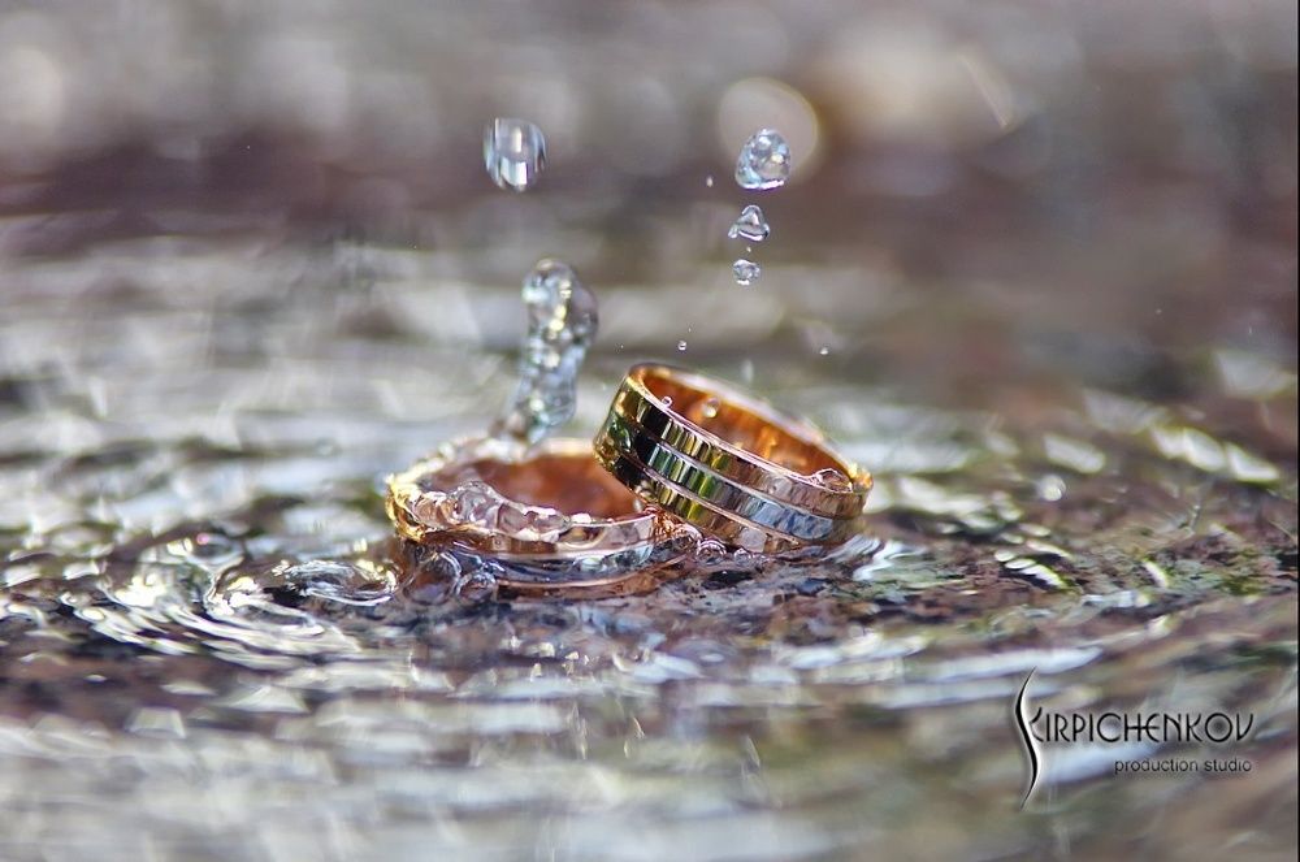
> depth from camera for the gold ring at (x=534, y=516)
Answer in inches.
7.7 inches or so.
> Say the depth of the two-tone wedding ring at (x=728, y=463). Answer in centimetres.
The two-tone wedding ring at (x=728, y=463) sits about 19.6 centimetres away.
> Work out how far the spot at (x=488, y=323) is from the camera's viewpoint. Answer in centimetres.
About 27.4 centimetres.
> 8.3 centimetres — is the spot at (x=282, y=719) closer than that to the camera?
No.
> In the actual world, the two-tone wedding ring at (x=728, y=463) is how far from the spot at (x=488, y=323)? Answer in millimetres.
It's about 82 millimetres.
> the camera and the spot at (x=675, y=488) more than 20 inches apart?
No.
